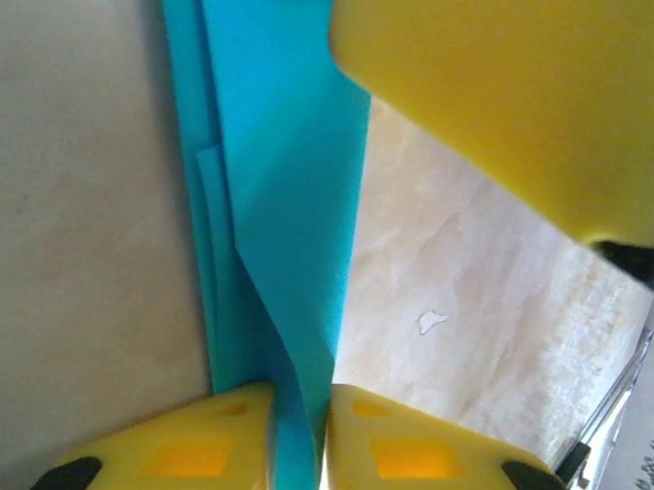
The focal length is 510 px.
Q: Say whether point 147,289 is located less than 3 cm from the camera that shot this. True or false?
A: false
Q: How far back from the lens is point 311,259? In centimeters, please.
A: about 8.3 cm
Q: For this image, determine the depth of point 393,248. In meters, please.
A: about 0.114 m
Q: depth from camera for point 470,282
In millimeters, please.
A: about 153 mm
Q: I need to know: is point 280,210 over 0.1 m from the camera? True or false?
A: false
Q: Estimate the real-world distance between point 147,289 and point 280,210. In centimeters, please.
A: about 2.2 cm
